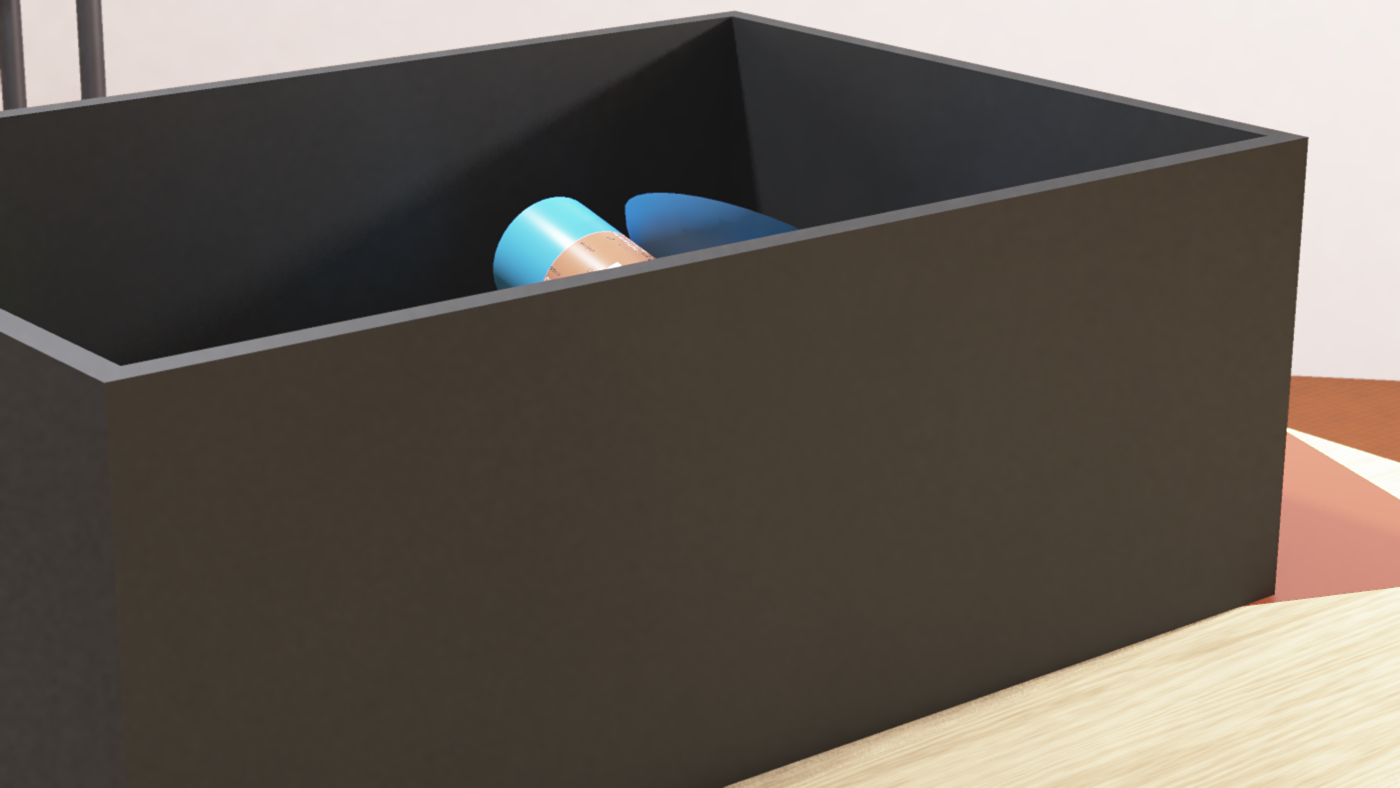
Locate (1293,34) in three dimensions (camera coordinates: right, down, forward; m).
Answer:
(0.943, -0.571, 4.572)

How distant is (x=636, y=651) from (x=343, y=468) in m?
0.16

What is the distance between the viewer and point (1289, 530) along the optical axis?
4.721 ft

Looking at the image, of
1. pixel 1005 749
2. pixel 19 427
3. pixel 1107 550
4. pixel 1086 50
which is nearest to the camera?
pixel 19 427

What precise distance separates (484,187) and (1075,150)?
31.0 centimetres

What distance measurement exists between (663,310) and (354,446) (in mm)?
139

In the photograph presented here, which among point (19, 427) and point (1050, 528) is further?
point (1050, 528)

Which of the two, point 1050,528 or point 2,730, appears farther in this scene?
point 1050,528

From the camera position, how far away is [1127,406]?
125.4cm

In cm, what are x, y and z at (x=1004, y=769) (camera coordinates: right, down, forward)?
(12.4, 15.3, 117.0)

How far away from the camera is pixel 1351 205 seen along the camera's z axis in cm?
464.1

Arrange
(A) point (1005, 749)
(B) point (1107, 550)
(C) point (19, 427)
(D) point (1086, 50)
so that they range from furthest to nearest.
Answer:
(D) point (1086, 50) > (B) point (1107, 550) > (A) point (1005, 749) > (C) point (19, 427)

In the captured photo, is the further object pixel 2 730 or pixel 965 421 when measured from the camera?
pixel 965 421

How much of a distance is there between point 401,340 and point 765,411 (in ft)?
0.58

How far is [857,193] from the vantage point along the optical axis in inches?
59.57

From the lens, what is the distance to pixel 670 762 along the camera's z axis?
1129 millimetres

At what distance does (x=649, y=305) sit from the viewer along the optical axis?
106.5 cm

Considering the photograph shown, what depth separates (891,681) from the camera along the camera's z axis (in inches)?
47.21

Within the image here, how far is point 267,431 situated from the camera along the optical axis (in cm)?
97.0

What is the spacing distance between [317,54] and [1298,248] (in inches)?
143.61

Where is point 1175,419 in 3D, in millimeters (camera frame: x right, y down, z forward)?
(211, 11, 1277)

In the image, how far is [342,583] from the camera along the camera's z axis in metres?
1.00

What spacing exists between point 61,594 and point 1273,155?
1.913 ft
